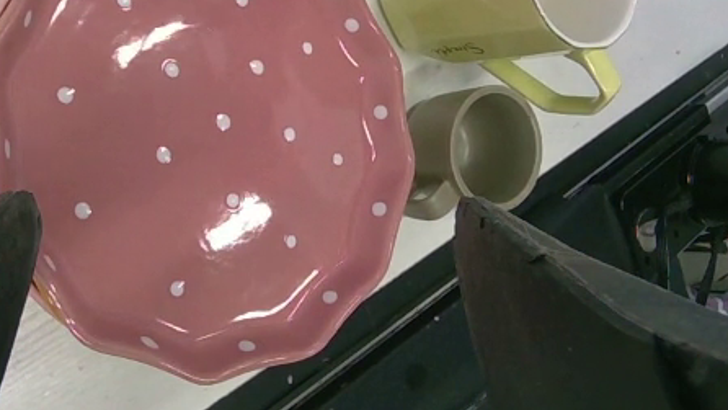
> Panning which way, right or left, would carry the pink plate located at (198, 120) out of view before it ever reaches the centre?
right
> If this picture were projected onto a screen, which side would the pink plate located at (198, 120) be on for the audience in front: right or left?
left
